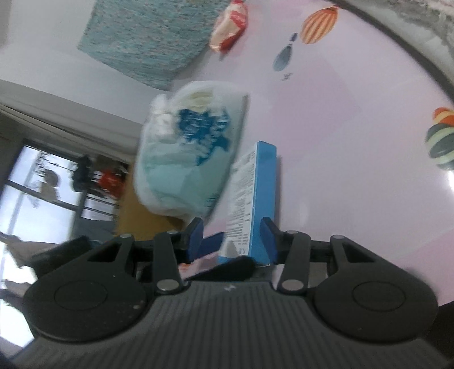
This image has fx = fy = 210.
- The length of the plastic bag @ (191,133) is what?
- 0.189 meters
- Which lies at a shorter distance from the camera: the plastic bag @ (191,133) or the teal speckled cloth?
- The plastic bag
